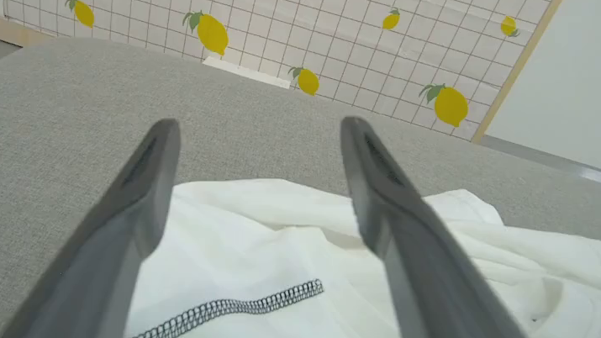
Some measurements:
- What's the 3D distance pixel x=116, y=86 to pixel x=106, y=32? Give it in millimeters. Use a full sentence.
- A string stretched from pixel x=116, y=86 to pixel x=106, y=32 would measure 700 mm.
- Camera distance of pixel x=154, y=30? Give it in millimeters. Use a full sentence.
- From the viewpoint of this photo, pixel x=154, y=30 is 965 mm away.
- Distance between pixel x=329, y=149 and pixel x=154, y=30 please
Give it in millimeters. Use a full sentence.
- Between pixel x=329, y=149 and pixel x=154, y=30, the distance is 751 mm.
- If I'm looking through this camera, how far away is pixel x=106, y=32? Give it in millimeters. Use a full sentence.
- Measured from the camera, pixel x=106, y=32 is 969 mm away.
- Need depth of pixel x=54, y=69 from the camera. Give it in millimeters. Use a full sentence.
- The photo places pixel x=54, y=69 at a depth of 395 mm.
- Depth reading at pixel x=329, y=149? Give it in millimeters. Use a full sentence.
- Relative to the camera, pixel x=329, y=149 sits at a depth of 414 mm.
